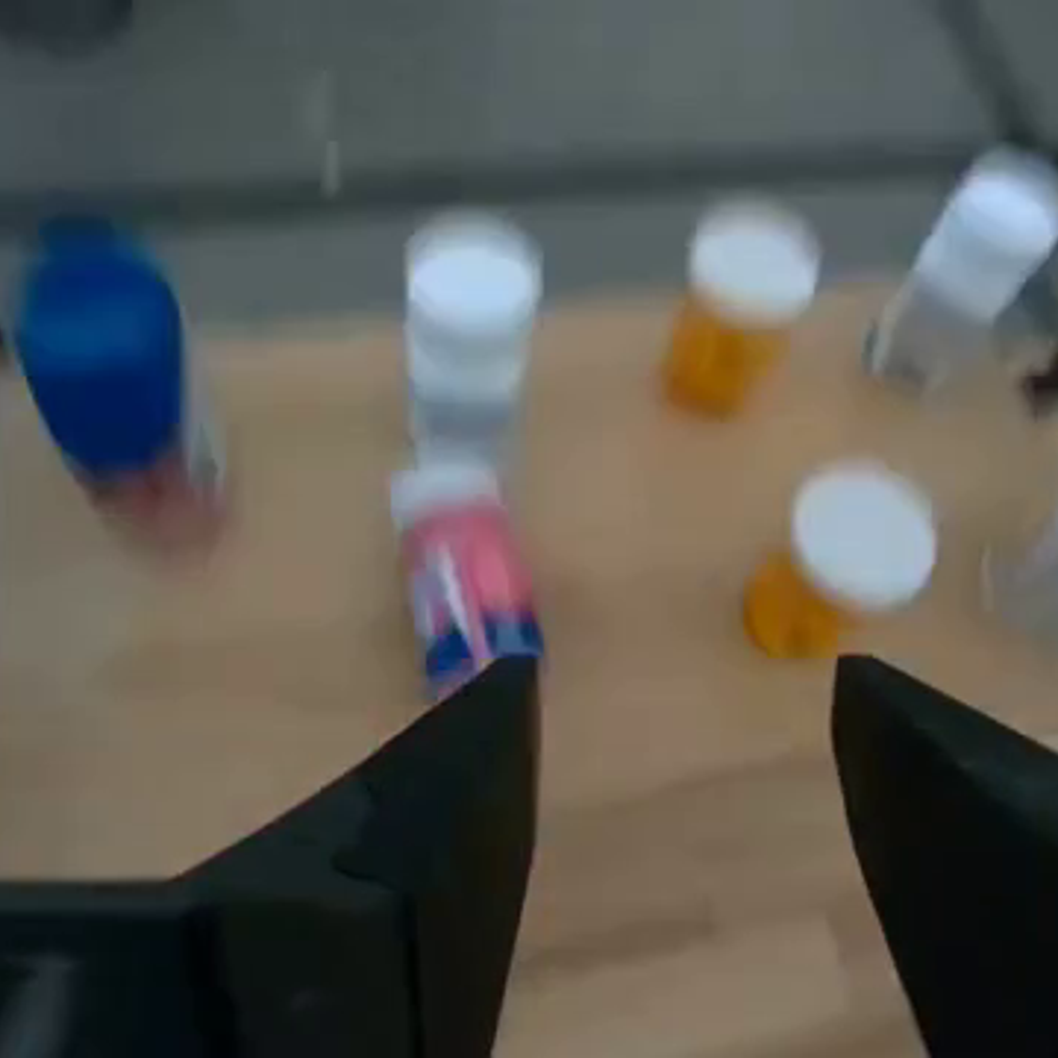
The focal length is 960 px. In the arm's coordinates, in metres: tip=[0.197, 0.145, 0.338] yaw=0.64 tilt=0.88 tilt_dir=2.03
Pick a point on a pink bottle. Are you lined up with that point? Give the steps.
Pink bottle: pixel (462, 583)
Spot straight below the gripper: (505, 927)
Error right in the image ≈ -0.022 m
Error up in the image ≈ 0.093 m
Image right, in the arm's axes = (cos(yaw), sin(yaw)) = (cos(0.64), sin(0.64)) = (0.802, 0.597)
Image up, in the arm's axes = (-sin(yaw), cos(yaw)) = (-0.597, 0.802)
Move = error right × image right + error up × image up = -0.022 × (0.802, 0.597) + 0.093 × (-0.597, 0.802) = (-0.073, 0.061) m
Goal = tip + move = (0.197, 0.145) + (-0.073, 0.061) = (0.124, 0.206) m
Distance to move = √((-0.073)² + 0.061²) = 0.095 m
Lined up (within 0.02 m)? 0.095 ≥ 0.02, so no
